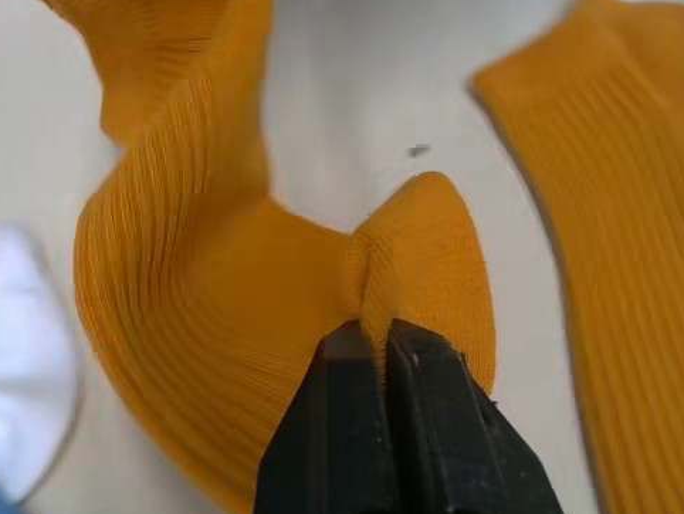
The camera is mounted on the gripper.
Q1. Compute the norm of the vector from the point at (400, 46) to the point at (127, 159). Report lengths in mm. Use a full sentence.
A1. distance from the point at (400, 46) to the point at (127, 159) is roughly 134 mm

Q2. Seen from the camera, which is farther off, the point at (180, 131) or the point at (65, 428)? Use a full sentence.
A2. Of the point at (180, 131) and the point at (65, 428), the more distant from the viewpoint is the point at (65, 428).

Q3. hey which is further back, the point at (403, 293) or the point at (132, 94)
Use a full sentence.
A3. Out of the point at (403, 293) and the point at (132, 94), the one further from the camera is the point at (132, 94).

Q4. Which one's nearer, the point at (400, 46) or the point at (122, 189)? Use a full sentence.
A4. Weighing the point at (400, 46) against the point at (122, 189) for camera distance, the nearer is the point at (122, 189).

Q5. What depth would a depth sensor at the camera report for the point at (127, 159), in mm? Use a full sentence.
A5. Relative to the camera, the point at (127, 159) sits at a depth of 110 mm.

